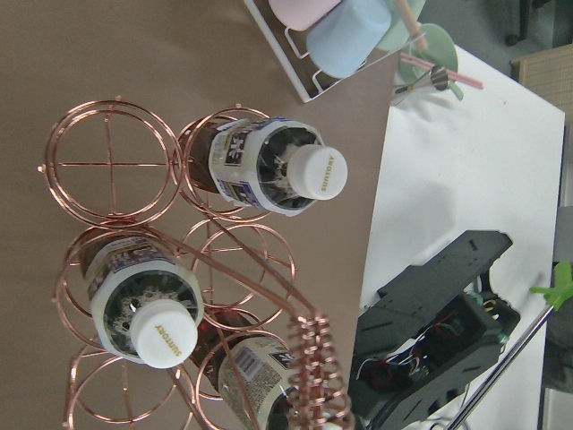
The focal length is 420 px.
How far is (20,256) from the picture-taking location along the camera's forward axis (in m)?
0.412

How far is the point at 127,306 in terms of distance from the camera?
0.266m

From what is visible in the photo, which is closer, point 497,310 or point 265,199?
point 265,199

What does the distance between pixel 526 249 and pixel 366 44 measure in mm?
846

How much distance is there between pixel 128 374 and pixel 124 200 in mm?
196

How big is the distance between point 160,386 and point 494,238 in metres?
0.681

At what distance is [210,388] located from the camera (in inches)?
20.23

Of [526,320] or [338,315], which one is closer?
[338,315]

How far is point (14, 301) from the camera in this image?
409mm

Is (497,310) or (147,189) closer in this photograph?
(147,189)

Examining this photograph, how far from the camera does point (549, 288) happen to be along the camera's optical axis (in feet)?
3.613

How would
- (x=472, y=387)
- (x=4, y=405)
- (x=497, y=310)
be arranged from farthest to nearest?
(x=472, y=387)
(x=497, y=310)
(x=4, y=405)

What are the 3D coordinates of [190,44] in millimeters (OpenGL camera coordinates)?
(-116, 208, -500)

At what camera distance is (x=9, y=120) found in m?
0.407

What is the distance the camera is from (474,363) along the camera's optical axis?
686mm

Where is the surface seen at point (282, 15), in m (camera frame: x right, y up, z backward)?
(-0.004, 0.199, -0.411)

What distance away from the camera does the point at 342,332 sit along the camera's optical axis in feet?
2.050

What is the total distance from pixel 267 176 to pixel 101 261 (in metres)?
0.144

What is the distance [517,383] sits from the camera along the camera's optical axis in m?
1.034

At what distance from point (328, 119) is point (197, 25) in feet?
0.711

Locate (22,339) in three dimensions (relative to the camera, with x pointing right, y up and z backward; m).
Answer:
(-0.263, -0.122, -0.413)

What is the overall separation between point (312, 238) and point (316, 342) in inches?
14.63

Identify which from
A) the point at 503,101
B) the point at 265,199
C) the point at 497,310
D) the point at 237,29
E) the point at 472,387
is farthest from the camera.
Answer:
the point at 503,101
